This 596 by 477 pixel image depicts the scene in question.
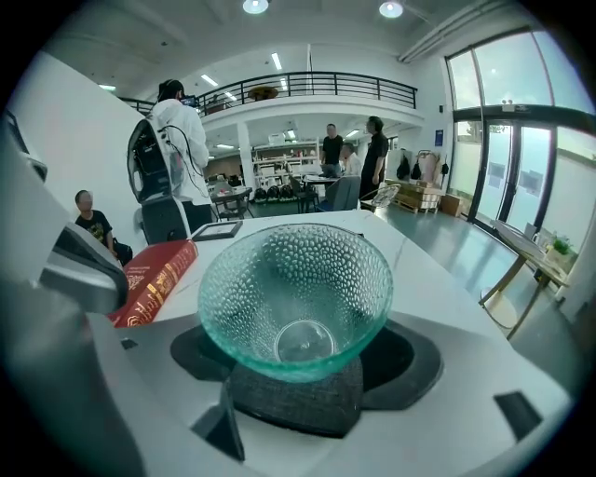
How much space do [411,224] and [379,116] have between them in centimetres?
320.3

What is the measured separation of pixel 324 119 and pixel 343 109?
64.6 centimetres

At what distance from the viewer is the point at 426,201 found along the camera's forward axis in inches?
92.08

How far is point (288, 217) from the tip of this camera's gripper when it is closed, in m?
0.43

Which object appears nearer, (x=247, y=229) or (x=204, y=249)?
(x=204, y=249)

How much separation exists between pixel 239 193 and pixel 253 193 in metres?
1.82

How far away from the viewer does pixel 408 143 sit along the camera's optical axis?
3272 millimetres

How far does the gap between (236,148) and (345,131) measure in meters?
3.76

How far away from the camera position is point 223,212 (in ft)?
6.93

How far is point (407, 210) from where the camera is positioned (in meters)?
2.70

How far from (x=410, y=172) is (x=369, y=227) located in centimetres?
472.6

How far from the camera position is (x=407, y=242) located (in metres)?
0.31

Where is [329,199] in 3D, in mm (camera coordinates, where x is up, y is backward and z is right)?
(402, -1447, 320)

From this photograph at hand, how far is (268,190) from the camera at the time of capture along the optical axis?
349.5cm

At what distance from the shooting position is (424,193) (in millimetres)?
2230

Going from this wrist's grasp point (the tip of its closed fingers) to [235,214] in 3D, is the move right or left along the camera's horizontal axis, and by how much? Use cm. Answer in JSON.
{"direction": "left", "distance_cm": 99.2}

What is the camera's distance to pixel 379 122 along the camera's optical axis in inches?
54.61

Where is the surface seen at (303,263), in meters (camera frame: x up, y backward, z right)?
(-0.019, -0.102, 0.003)

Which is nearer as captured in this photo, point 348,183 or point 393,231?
point 393,231

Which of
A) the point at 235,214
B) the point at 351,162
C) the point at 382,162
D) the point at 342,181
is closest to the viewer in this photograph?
the point at 342,181

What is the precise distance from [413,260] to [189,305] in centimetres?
44.2

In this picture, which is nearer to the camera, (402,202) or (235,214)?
(235,214)

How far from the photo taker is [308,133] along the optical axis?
3.75 metres

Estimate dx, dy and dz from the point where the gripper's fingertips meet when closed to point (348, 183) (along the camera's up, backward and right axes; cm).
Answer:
(60.5, -122.0, 51.0)

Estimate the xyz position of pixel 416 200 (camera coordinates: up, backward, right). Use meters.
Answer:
(0.783, -2.424, 2.499)

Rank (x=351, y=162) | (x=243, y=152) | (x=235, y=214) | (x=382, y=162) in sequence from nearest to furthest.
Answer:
(x=382, y=162) → (x=351, y=162) → (x=235, y=214) → (x=243, y=152)
